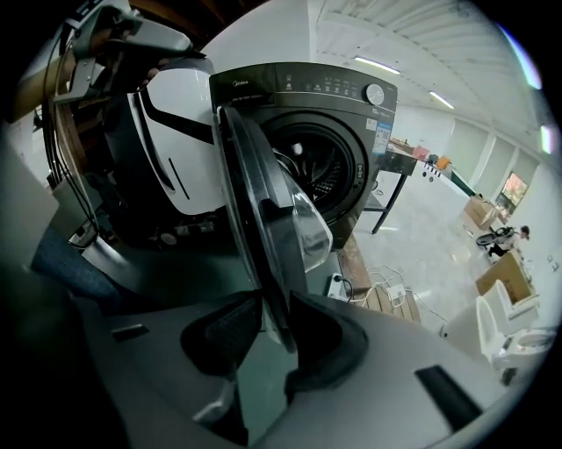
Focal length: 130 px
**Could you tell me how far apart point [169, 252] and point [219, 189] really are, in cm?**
They're about 61.3 centimetres apart.

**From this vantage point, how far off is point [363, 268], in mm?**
Its depth is about 694 millimetres.

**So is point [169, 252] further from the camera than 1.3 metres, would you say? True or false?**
False.

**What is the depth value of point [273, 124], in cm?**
Looks like 33.3 centimetres.

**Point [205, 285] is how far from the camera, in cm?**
Its depth is about 64.5 centimetres.

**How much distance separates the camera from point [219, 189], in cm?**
Approximately 67.0 centimetres.

